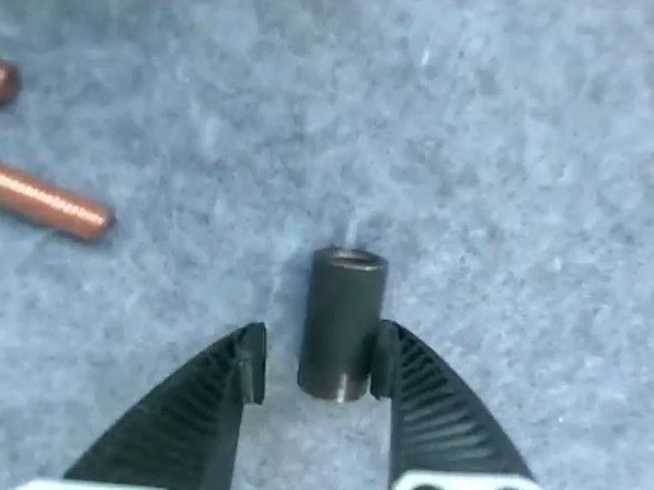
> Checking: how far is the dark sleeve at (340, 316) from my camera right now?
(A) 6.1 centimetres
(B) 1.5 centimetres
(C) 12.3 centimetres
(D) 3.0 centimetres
C
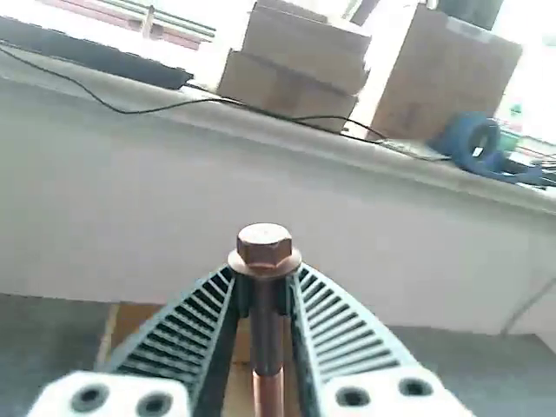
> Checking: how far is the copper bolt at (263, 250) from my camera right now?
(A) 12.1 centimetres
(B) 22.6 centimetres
A
